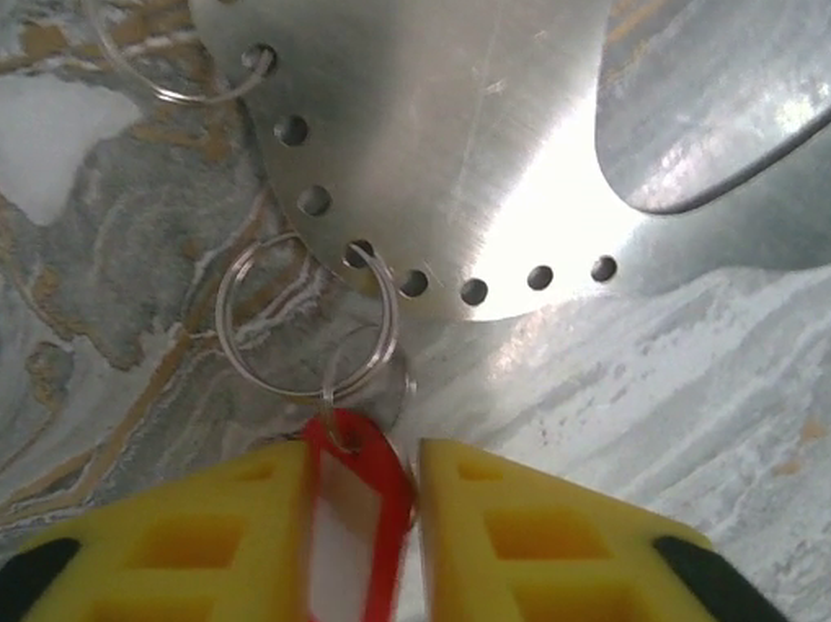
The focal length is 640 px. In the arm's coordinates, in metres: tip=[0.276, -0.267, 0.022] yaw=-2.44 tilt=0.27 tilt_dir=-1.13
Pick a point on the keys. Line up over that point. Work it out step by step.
Keys: at (355, 529)
Where the gripper would land: (363, 477)
Gap right in the picture ≈ -0.002 m
Gap up in the picture ≈ -0.005 m
Picture right, in the arm's axes = (cos(yaw), sin(yaw)) = (cos(-2.44), sin(-2.44)) = (-0.764, -0.645)
Picture up, in the arm's axes = (-sin(yaw), cos(yaw)) = (0.645, -0.764)
Move = gap right * picture right + gap up * picture up = -0.002 * (-0.764, -0.645) + (-0.005) * (0.645, -0.764) = (-0.002, 0.005) m
Goal = tip + move = (0.276, -0.267) + (-0.002, 0.005) = (0.274, -0.262) m
Distance to move = sqrt((-0.002)^2 + 0.005^2) = 0.005 m
Lined up already (within 0.02 m)? 0.005 < 0.02, so yes
